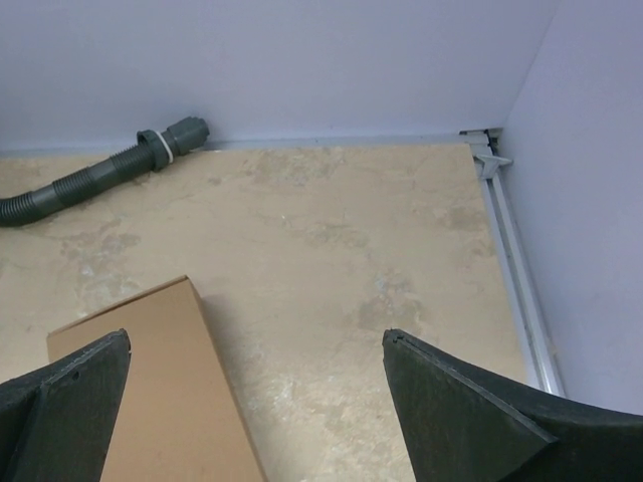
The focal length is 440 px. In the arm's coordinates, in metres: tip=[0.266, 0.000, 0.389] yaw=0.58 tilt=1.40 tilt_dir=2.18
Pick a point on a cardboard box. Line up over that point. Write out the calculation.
Cardboard box: at (181, 441)
Where the gripper would land: (310, 466)
Gap right in the picture ≈ -0.124 m
Gap up in the picture ≈ 0.018 m
Picture right, in the arm's axes = (cos(yaw), sin(yaw)) = (cos(0.58), sin(0.58)) = (0.836, 0.548)
Picture up, in the arm's axes = (-sin(yaw), cos(yaw)) = (-0.548, 0.836)
Move = gap right × picture right + gap up × picture up = -0.124 × (0.836, 0.548) + 0.018 × (-0.548, 0.836) = (-0.114, -0.053) m
New position = tip + move = (0.266, 0.000) + (-0.114, -0.053) = (0.152, -0.053) m
Length of the move = √((-0.114)² + (-0.053)²) = 0.126 m
Already lined up (within 0.02 m)? 0.126 ≥ 0.02, so no
